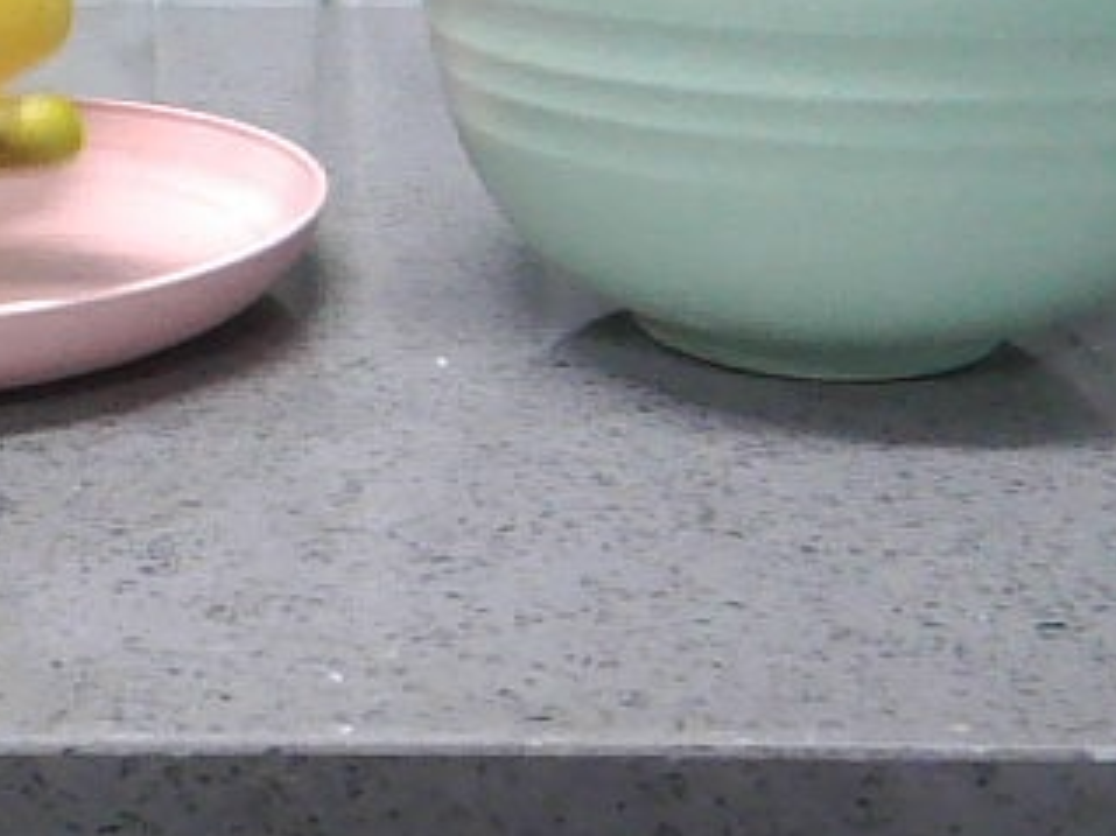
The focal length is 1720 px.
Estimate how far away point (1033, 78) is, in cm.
30.0
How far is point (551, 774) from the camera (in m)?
0.251
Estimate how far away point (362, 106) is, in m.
0.856
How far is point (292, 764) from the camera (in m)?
0.251
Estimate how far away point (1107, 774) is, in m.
0.250
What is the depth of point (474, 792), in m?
0.253
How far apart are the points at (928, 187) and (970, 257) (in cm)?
1.9
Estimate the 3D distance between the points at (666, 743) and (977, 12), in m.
0.139
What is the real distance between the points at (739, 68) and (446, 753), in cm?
13.7
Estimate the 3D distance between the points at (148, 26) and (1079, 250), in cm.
59.6
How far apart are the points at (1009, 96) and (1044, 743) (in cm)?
11.8
